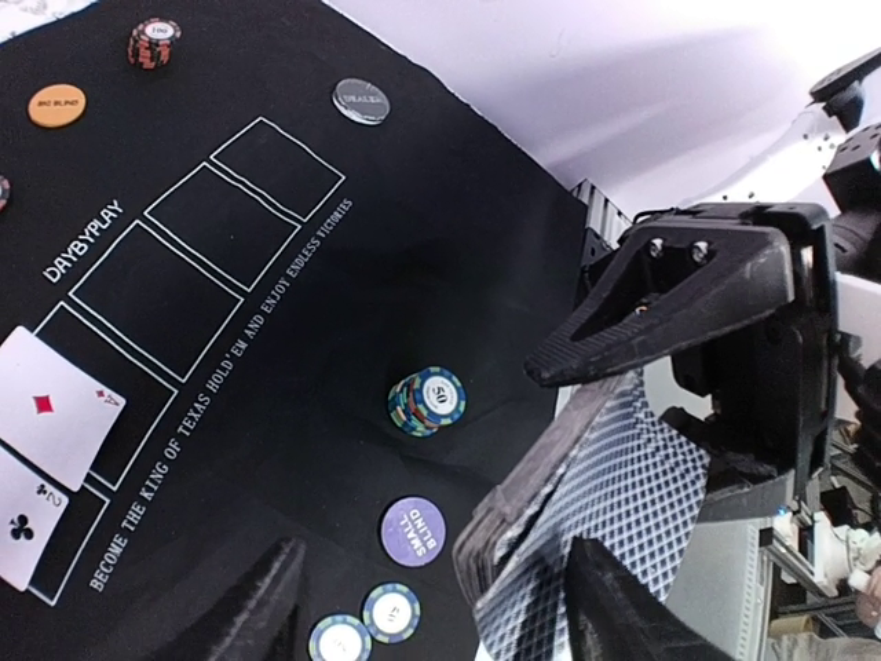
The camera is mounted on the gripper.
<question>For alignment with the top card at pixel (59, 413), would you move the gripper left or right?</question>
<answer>left</answer>
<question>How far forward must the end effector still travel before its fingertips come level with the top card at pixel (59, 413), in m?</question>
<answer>around 0.095m</answer>
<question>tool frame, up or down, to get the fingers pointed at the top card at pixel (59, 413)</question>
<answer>down</answer>
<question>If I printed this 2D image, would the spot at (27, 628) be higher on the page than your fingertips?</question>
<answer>no</answer>
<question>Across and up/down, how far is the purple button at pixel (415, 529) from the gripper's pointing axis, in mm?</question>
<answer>left by 15mm, then down by 158mm</answer>
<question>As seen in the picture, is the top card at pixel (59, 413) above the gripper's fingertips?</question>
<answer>yes</answer>
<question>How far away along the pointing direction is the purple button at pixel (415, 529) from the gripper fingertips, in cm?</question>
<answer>around 14.0cm</answer>
